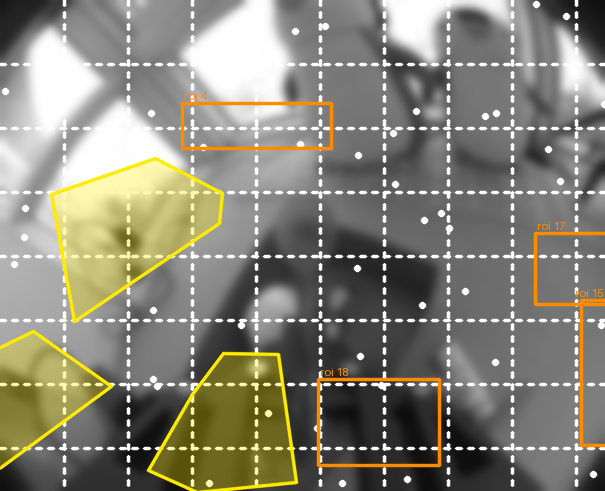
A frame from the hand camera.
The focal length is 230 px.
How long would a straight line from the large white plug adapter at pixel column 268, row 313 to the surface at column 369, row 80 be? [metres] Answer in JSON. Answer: {"result_m": 0.269}
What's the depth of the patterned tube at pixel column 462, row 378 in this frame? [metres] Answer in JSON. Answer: {"result_m": 0.143}
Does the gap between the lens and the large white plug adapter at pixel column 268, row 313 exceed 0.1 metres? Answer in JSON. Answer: {"result": true}
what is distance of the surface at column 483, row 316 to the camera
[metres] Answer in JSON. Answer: {"result_m": 0.164}
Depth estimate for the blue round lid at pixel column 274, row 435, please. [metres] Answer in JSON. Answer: {"result_m": 0.176}
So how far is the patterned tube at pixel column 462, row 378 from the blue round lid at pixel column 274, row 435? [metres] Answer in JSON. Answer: {"result_m": 0.176}
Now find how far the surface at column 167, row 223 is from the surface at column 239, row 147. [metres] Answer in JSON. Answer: {"result_m": 0.258}
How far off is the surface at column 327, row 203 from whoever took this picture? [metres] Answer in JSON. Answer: {"result_m": 0.306}
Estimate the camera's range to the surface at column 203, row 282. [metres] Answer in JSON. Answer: {"result_m": 0.344}
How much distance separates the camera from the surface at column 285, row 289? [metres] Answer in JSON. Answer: {"result_m": 0.210}
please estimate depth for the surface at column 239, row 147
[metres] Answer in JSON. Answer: {"result_m": 0.520}
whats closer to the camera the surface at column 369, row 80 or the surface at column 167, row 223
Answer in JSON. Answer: {"result": "surface at column 369, row 80"}
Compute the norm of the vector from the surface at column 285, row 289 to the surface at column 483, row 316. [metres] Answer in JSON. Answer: {"result_m": 0.189}
